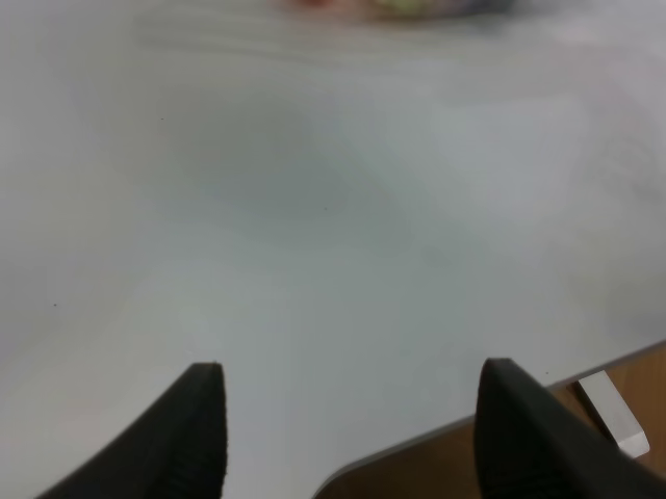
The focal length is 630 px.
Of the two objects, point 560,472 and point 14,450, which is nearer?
point 560,472

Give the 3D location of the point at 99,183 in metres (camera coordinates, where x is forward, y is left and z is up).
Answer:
(0.474, 0.178, 0.052)

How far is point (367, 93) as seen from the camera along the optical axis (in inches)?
22.19

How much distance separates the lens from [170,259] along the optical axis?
17.17 inches

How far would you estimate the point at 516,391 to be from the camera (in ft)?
0.38

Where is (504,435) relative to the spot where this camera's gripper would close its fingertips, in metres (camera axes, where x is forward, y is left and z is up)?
(0.001, -0.029, -0.006)

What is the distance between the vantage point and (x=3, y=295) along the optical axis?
1.341 feet

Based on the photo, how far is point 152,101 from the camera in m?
0.53

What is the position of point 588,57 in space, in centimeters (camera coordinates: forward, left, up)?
(62.3, -24.4, 19.2)

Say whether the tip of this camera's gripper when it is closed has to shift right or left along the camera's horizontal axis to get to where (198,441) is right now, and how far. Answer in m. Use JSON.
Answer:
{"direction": "left", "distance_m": 0.029}

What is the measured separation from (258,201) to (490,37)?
12.42 inches

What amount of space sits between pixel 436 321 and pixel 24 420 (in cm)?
25.5

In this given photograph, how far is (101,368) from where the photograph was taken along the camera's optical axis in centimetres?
38.3

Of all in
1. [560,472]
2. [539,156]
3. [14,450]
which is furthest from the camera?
[539,156]

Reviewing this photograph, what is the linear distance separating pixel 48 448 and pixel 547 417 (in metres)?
0.32

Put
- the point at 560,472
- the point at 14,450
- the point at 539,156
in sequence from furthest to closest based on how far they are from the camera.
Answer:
the point at 539,156
the point at 14,450
the point at 560,472

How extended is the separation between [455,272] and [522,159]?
13.9cm

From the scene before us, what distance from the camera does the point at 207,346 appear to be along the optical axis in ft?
1.30

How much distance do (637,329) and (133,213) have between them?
1.183ft

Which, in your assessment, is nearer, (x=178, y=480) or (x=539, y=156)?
(x=178, y=480)

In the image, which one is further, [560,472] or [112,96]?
[112,96]

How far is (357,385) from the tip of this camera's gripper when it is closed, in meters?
0.27

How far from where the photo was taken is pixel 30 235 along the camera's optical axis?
44.0 cm

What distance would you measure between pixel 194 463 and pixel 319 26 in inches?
22.42

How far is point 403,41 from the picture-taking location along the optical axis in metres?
0.62

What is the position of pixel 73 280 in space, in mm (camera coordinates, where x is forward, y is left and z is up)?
(420, 175, -17)

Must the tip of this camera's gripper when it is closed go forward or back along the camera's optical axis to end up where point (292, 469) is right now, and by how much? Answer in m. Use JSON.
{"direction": "forward", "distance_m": 0.231}
